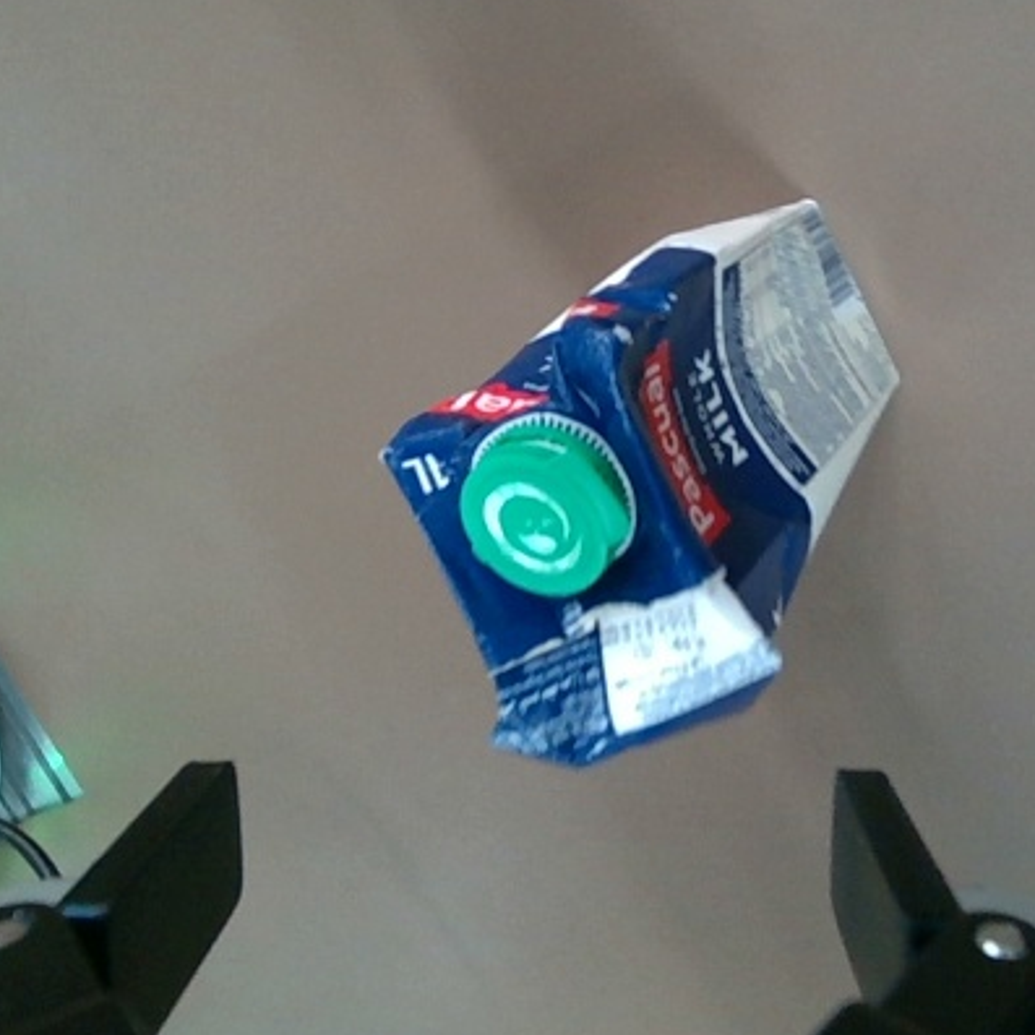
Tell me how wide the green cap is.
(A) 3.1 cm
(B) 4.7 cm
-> A
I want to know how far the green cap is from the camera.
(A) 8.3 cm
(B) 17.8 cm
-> B
